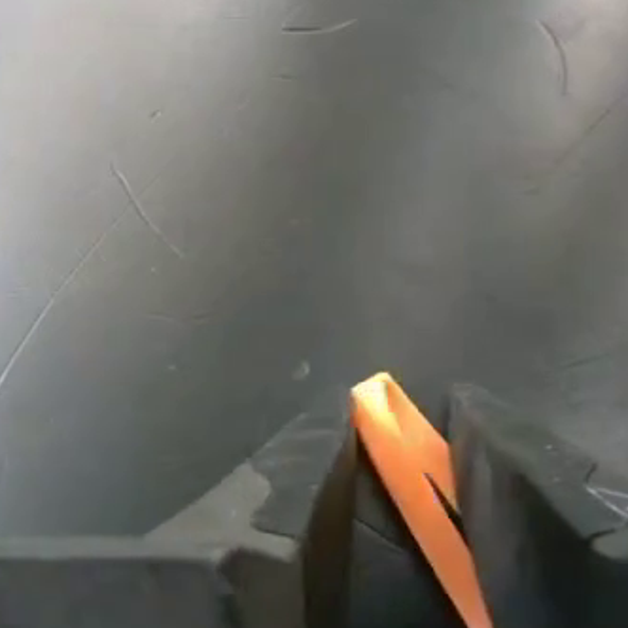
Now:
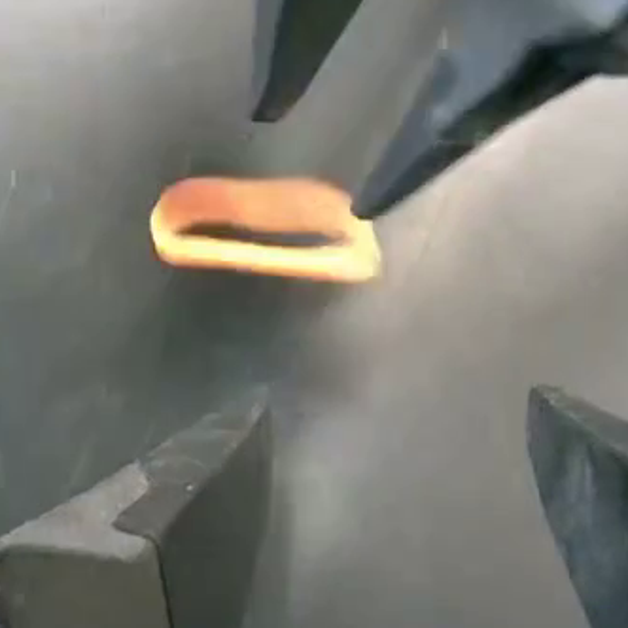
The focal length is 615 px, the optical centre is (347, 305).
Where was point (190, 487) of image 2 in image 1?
on the gripper
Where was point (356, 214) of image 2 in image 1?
moved
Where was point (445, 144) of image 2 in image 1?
moved
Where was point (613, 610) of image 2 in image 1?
on the gripper
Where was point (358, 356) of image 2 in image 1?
out of view
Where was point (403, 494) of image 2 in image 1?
out of view
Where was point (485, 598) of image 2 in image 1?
out of view
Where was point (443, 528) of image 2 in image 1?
out of view
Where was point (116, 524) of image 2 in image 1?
on the gripper
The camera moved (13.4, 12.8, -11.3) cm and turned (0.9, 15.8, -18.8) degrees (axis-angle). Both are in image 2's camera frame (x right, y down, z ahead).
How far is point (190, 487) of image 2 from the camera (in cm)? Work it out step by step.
Match in image 1: it moves with the camera, so can't triangulate
Depth ≈ 6.8 cm
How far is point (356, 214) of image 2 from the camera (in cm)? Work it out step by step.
Match in image 1: it moved, so can't triangulate
Depth ≈ 16.5 cm
